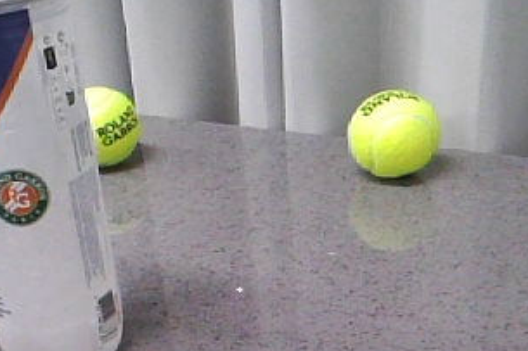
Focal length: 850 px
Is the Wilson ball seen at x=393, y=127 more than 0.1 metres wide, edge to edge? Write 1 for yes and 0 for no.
0
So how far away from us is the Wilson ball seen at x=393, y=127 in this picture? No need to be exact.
It's about 64 centimetres away.
